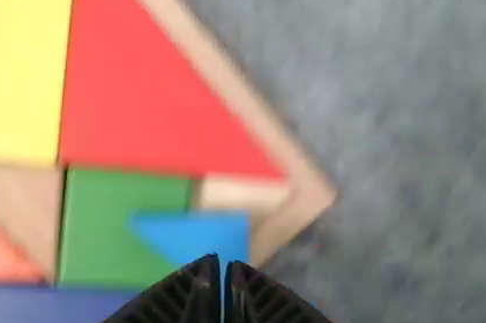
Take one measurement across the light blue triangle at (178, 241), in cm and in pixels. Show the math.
Physical span: about 3.1 cm
Opposite edges: (141, 241), (247, 241)
Span in the image = 247 - 141 = 106 px
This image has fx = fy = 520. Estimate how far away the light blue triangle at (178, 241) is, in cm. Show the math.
Distance from the camera = focal length * physical span / span in the image = 520 * 3.1 / 106 = 15.2 cm
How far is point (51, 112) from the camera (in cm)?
15.4
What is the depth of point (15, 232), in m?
0.15
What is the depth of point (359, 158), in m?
0.18
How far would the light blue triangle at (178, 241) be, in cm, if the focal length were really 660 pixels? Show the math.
Distance from the camera = focal length * physical span / span in the image = 660 * 3.1 / 106 = 19.3 cm
